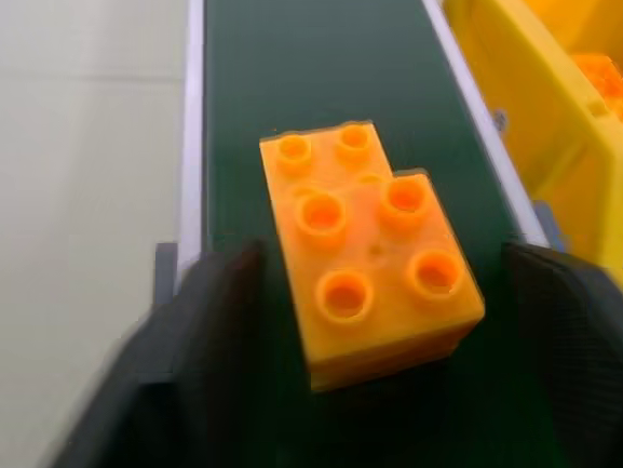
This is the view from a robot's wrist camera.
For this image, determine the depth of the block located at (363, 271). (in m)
~0.085 m
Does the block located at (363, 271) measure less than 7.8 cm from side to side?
Yes
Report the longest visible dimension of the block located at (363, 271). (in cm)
~6.0 cm
